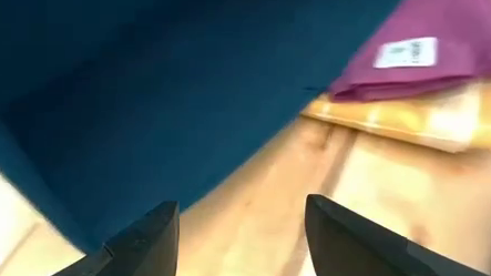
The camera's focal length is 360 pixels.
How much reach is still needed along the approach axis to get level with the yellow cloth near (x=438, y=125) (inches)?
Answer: 4.4 inches
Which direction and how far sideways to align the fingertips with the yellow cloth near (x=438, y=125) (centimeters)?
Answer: 12.8 centimeters to the right
